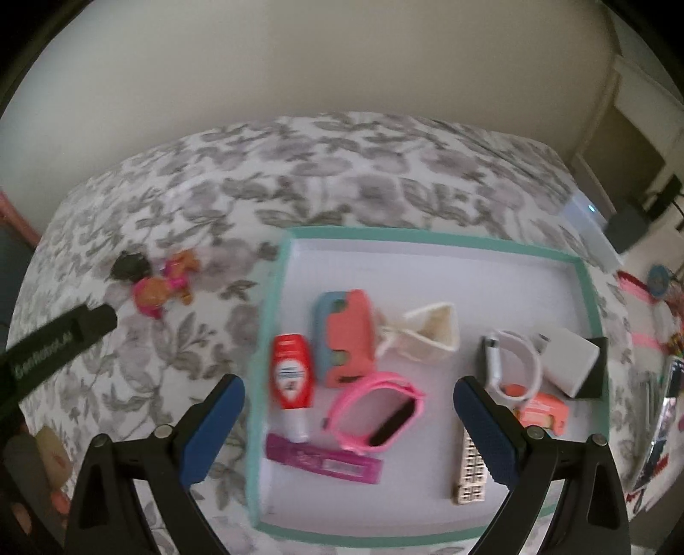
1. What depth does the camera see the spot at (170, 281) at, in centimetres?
21.1 cm
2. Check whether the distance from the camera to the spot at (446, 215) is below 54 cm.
yes
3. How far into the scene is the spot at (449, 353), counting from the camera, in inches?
5.8 in
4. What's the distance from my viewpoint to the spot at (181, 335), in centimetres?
21.0 cm
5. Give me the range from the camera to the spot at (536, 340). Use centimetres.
18.9 cm
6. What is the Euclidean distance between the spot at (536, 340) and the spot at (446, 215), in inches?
6.0 in
